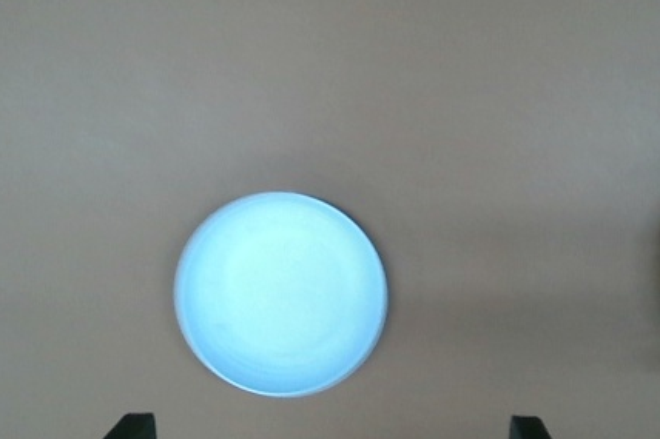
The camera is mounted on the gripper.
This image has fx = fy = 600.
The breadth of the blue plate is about 20 cm.
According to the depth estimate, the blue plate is 59 cm from the camera.
